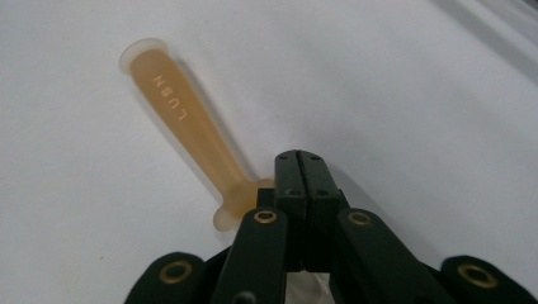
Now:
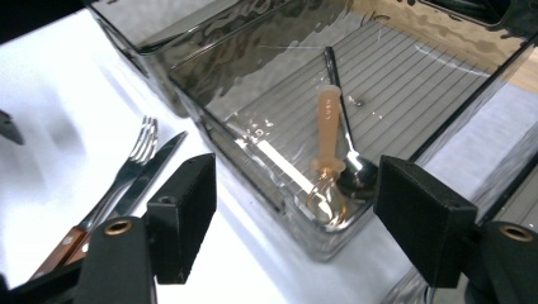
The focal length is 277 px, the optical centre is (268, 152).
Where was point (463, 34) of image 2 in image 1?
out of view
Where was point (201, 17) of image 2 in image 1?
out of view
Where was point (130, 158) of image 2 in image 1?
out of view
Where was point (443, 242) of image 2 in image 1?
on the gripper
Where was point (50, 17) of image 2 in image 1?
out of view
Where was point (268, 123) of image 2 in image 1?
out of view
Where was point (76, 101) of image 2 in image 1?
out of view
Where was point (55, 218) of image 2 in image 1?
out of view
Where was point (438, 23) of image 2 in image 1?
out of view
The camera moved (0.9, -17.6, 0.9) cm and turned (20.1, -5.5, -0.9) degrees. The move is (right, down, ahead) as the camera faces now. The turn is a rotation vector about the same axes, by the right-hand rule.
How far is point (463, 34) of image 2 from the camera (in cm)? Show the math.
Match in image 1: out of view, so can't triangulate
Estimated depth ≈ 26.5 cm
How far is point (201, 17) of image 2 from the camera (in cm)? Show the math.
Match in image 1: out of view, so can't triangulate
Estimated depth ≈ 35.8 cm
